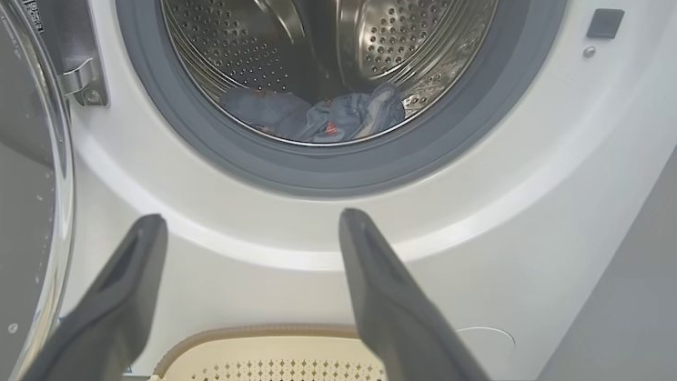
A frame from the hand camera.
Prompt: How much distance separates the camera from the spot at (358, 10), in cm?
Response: 59.6 centimeters

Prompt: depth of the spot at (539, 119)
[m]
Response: 0.381 meters

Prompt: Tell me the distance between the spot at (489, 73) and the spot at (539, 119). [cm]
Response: 5.7 centimeters

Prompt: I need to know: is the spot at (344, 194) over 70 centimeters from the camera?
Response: No

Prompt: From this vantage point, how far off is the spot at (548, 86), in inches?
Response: 14.3 inches

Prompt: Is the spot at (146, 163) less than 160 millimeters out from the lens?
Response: No

